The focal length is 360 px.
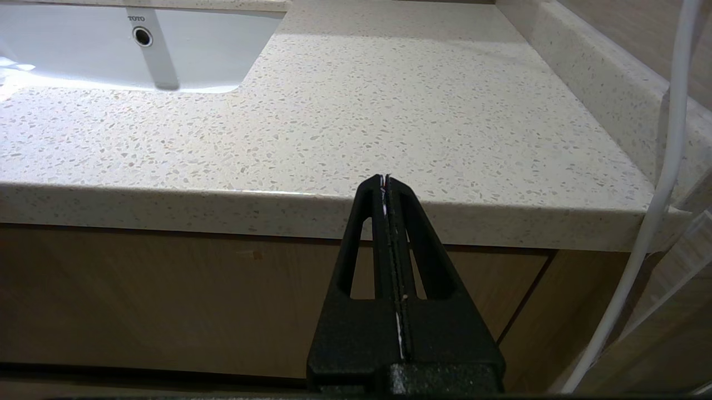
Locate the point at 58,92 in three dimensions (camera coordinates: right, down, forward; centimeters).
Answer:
(-25.9, -9.4, 30.9)

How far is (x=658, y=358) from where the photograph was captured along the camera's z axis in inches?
11.58

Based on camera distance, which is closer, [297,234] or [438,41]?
[297,234]

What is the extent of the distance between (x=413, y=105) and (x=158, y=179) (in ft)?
0.667

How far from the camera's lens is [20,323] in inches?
14.56

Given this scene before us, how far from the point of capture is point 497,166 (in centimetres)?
24.6

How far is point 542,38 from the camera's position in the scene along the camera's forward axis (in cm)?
39.4

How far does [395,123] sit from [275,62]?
0.536ft

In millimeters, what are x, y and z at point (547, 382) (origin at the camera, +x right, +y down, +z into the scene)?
(203, 194, 379)

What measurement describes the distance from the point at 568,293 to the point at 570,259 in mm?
50

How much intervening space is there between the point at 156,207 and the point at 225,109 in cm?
10.5

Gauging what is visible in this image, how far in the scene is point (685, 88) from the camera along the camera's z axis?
0.667 feet

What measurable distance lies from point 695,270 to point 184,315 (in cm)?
40.4

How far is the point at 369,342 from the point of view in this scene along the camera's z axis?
0.238 ft

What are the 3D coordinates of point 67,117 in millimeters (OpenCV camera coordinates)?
(-228, -66, 280)

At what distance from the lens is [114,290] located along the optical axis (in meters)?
0.320

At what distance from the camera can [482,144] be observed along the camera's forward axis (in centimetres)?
26.6

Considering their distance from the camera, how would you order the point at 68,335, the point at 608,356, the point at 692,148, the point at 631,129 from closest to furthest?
the point at 692,148
the point at 631,129
the point at 608,356
the point at 68,335

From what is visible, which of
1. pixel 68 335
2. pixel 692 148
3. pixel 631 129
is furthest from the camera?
pixel 68 335

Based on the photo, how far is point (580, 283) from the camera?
0.996 ft

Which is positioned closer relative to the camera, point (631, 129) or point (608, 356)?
point (631, 129)

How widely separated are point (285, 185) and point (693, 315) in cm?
29.6
